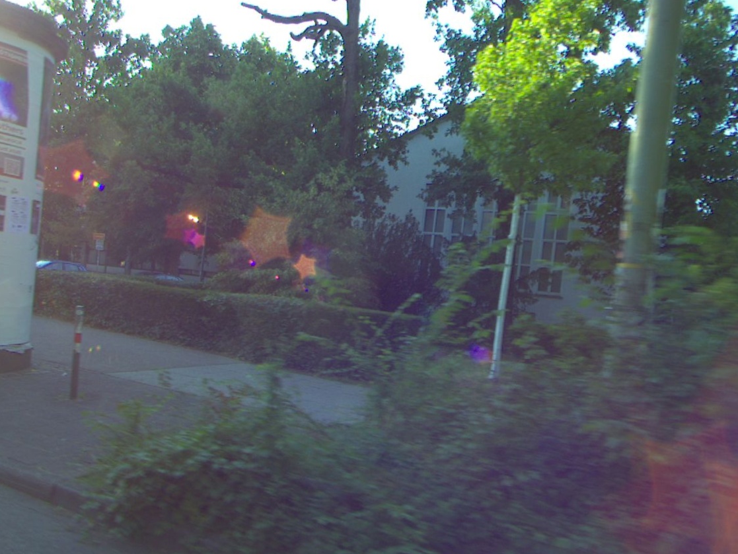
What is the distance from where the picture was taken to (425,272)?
74.0 feet

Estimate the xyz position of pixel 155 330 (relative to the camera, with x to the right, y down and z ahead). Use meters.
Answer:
(-4.27, 1.03, 12.96)

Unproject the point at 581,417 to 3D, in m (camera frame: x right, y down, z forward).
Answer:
(1.33, 0.85, 4.06)

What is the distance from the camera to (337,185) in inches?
770

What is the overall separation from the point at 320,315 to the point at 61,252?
44.2 meters

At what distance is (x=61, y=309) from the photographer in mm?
14923

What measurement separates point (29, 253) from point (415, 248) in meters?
17.0

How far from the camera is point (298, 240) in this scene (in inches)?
697

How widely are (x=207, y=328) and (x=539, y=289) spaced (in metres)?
16.1

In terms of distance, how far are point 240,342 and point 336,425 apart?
5584 mm

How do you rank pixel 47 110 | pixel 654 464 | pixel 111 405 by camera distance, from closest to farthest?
pixel 654 464 < pixel 111 405 < pixel 47 110

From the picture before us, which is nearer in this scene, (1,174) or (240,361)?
(1,174)

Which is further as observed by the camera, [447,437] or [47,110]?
[47,110]

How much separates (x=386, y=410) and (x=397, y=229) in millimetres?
18120

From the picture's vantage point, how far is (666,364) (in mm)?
3441

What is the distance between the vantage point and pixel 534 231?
25.6 meters

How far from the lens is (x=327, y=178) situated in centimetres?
1934

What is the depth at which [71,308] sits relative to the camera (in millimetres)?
14776

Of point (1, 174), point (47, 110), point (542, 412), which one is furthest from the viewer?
point (47, 110)

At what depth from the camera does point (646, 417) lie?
3.52m

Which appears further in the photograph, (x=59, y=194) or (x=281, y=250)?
(x=59, y=194)

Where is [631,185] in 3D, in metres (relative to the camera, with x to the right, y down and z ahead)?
(2.04, -0.68, 5.15)

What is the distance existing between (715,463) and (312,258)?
1403cm
